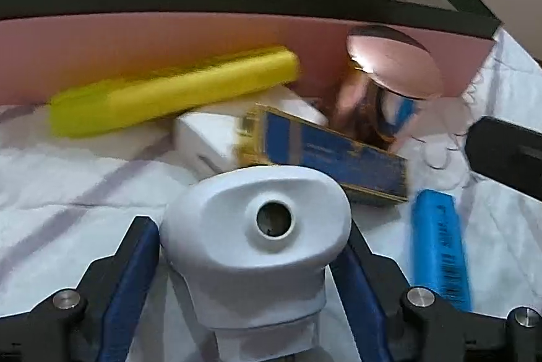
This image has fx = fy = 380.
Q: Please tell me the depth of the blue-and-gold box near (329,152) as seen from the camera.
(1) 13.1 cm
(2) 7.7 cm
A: (1)
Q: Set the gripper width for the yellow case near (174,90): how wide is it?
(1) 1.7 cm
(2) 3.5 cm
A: (1)
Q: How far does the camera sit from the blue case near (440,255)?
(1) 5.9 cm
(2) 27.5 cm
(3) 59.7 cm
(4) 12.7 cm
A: (4)
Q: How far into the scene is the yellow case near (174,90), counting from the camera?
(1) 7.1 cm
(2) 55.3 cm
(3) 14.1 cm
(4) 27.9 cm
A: (3)
